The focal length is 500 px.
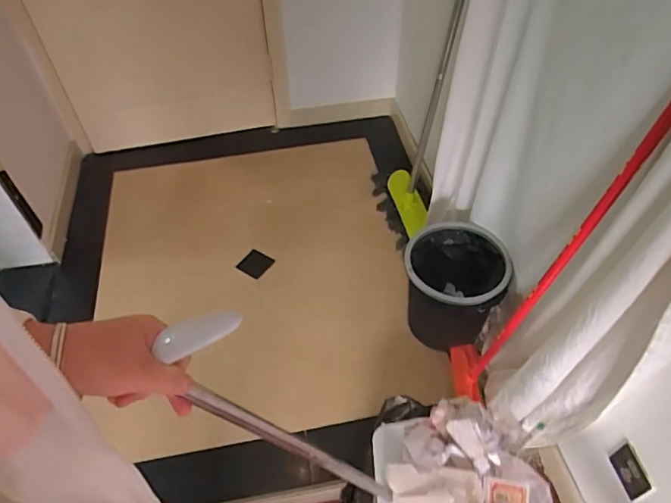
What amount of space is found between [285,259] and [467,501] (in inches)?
41.35

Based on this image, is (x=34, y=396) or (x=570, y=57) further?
(x=570, y=57)

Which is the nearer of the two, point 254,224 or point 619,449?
point 619,449

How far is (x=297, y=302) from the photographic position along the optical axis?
1614mm

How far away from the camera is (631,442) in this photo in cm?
94.9

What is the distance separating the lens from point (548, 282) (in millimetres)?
959

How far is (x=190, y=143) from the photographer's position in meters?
2.21

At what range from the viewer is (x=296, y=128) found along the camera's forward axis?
2176 mm

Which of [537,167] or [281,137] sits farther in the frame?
[281,137]

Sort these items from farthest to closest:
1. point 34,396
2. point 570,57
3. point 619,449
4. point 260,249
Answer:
1. point 260,249
2. point 619,449
3. point 570,57
4. point 34,396

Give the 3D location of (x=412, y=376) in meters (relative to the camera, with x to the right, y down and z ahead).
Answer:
(0.221, 0.360, 1.458)

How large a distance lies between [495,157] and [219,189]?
1087 mm

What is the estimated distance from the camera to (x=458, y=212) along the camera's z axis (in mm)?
1440

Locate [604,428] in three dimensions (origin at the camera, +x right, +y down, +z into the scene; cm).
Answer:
(52.8, 34.7, 99.0)

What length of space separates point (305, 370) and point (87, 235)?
1.05m

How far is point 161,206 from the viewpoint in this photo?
6.374 feet

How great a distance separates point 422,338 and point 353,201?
59.9 cm

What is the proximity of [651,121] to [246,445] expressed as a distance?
1.11 m

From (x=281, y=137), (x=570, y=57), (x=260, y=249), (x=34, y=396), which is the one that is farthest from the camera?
(x=281, y=137)

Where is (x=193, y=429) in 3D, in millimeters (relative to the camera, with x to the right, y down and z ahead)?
(-361, 454, 1284)

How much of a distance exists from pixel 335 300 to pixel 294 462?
51.6 cm

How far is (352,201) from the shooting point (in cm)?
183.7

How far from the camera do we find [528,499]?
0.80 metres
